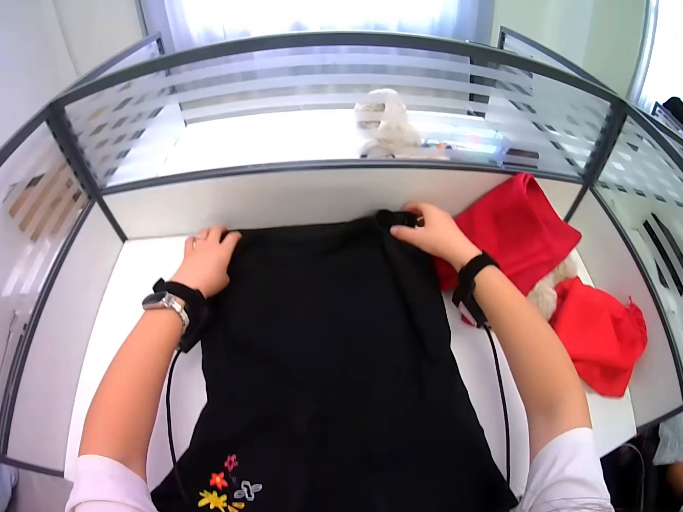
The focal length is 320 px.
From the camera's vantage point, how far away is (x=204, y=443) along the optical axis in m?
0.323

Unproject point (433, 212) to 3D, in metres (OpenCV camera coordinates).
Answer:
(0.140, -0.067, 0.462)

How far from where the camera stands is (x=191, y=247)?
445 millimetres

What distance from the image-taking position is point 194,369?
389 millimetres

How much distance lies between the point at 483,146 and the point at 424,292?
0.425 m

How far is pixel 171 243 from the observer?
22.81 inches

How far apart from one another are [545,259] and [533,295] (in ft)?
0.203

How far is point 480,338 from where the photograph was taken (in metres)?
0.399

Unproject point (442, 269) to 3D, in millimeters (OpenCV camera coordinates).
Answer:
(166, 20, 496)

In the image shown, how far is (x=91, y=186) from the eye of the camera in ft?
1.420

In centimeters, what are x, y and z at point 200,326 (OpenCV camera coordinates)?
(-18.5, 9.3, 38.0)

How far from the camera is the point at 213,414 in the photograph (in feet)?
1.132

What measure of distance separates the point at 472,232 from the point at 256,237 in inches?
15.14

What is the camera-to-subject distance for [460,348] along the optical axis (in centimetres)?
41.7

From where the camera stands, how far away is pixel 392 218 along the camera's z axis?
20.55 inches

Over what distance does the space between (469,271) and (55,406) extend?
65.8 centimetres

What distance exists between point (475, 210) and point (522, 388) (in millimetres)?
337
